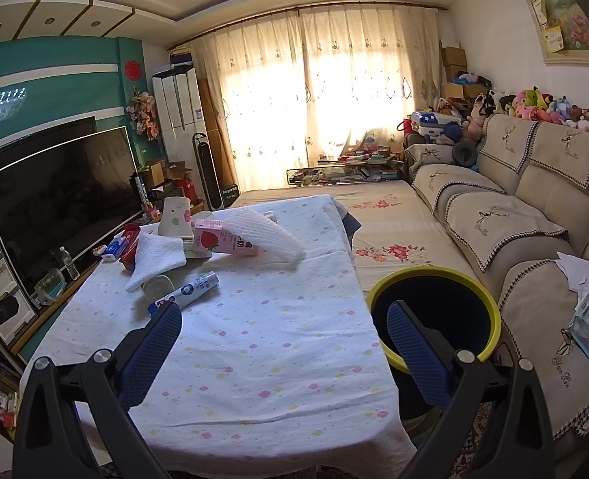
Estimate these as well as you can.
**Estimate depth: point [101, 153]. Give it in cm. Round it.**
Looks like 153 centimeters.

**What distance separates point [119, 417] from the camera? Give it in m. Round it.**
Approximately 0.04 meters.

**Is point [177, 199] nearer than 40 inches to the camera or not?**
yep

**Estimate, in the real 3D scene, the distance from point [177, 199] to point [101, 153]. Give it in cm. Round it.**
Estimated: 184 centimeters.

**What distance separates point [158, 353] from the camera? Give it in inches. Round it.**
That's 3 inches.

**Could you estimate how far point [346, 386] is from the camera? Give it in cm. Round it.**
Around 22 centimeters.

